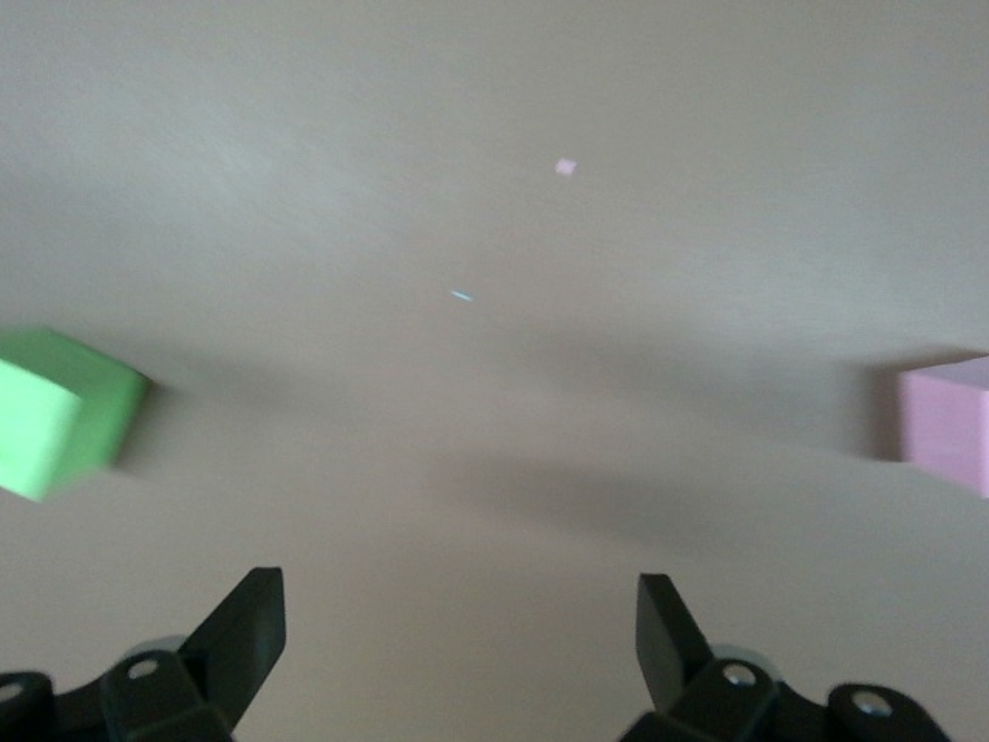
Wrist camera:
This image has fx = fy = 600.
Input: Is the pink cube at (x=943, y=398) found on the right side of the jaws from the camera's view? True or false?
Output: true
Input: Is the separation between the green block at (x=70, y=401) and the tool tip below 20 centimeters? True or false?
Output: false
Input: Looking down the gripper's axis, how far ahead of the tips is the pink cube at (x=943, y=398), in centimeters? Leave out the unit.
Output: 17.7
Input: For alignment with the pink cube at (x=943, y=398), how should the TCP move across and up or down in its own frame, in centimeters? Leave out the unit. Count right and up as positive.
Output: [26.2, 3.5]
